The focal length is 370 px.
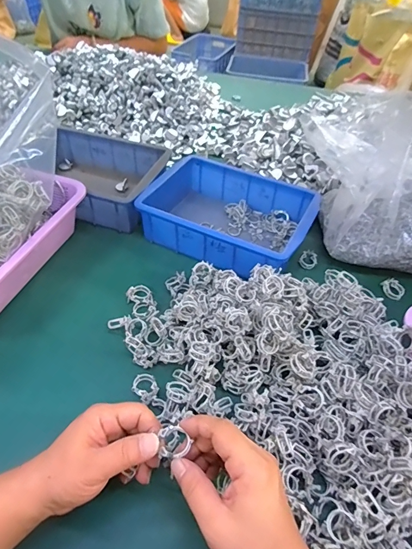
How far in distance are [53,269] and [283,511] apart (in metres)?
0.427

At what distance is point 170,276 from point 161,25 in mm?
961

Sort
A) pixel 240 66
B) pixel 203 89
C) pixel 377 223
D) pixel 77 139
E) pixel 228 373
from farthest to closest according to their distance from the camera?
1. pixel 240 66
2. pixel 203 89
3. pixel 77 139
4. pixel 377 223
5. pixel 228 373

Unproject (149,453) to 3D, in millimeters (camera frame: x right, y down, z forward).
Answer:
(-43, 138, 284)

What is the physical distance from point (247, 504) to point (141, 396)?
182 millimetres

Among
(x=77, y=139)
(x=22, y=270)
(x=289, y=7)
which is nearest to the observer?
(x=22, y=270)

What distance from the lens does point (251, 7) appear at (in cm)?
228.4

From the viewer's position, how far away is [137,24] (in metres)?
1.101

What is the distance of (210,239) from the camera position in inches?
20.64

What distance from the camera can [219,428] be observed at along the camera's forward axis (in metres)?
0.279

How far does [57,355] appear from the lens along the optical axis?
437 millimetres

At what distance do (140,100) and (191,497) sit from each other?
776 millimetres

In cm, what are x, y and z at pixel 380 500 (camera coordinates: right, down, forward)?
(15.3, 19.8, 32.3)

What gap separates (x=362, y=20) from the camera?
2100 mm

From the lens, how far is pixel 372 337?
419 millimetres

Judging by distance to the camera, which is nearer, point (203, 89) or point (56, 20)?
point (203, 89)

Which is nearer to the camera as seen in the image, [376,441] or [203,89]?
[376,441]

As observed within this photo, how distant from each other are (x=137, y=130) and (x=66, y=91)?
184mm

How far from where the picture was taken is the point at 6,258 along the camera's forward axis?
1.431 feet

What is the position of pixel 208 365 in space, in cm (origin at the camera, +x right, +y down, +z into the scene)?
(0.3, 9.8, 39.8)

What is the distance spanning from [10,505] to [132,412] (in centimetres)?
10.6

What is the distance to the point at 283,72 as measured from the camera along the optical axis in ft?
8.056

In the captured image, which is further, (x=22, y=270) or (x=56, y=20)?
(x=56, y=20)
